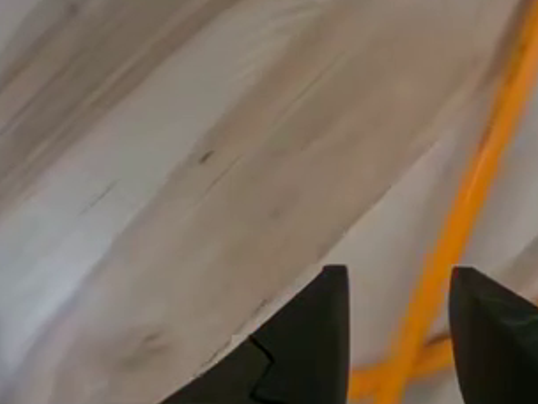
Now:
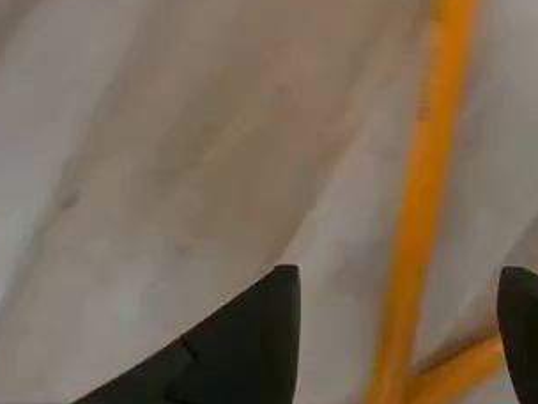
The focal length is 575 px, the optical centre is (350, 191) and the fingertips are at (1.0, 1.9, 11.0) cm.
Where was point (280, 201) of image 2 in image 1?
[356, 190]
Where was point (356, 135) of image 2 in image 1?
[426, 151]
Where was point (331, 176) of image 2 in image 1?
[399, 179]
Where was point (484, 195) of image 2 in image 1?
[504, 218]
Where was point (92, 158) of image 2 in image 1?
[229, 131]
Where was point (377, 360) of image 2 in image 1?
[400, 327]
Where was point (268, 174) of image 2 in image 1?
[353, 168]
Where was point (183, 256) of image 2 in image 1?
[273, 217]
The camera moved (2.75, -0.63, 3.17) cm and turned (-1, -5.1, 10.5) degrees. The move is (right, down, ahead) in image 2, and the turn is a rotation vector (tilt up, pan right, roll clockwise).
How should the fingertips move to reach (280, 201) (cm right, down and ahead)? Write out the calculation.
In image 1: (356, 190)
Lens distortion: small
Corrected for the turn = (356, 190) rotated by (1, 5.1, -10.5) degrees = (406, 174)
Shift in x = 406 − 280 = 126 px
Pixels from centre = 406 − 350 = 56 px
Depth = (focal length × move right − pixels from centre × move ahead) ÷ shift = (575 × 2.75 − 56 × 3.17) ÷ 126 = (1581.25 − 177.52) ÷ 126 = 1403.73 ÷ 126 = 11.1 cm
Right of the camera = (x − centre x) × depth ÷ focal length = (280 − 350) × 11.1 ÷ 575 = -1.4 cm
Down from the camera = (y − centre y) × depth ÷ focal length = (201 − 191) × 11.1 ÷ 575 = 0.2 cm
Offset = (right, down, depth) − fingertips = (-1.4, 0.2, 11.1) − (1.0, 1.9, 11.0) = (-2.4, -1.7, 0.1) cm
Between the fingers? maybe
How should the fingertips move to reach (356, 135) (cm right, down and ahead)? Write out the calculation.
In image 1: (426, 151)
Lens distortion: small
Corrected for the turn = (426, 151) rotated by (1, 5.1, -10.5) degrees = (469, 122)
Shift in x = 469 − 356 = 113 px
Pixels from centre = 469 − 350 = 119 px
Depth = (focal length × move right − pixels from centre × move ahead) ÷ shift = (575 × 2.75 − 119 × 3.17) ÷ 113 = (1581.25 − 377.23) ÷ 113 = 1204.02 ÷ 113 = 10.7 cm
Right of the camera = (x − centre x) × depth ÷ focal length = (356 − 350) × 10.7 ÷ 575 = 0.1 cm
Down from the camera = (y − centre y) × depth ÷ focal length = (135 − 191) × 10.7 ÷ 575 = -1.0 cm
Offset = (right, down, depth) − fingertips = (0.1, -1.0, 10.7) − (1.0, 1.9, 11.0) = (-0.9, -2.9, -0.3) cm
Between the fingers? no
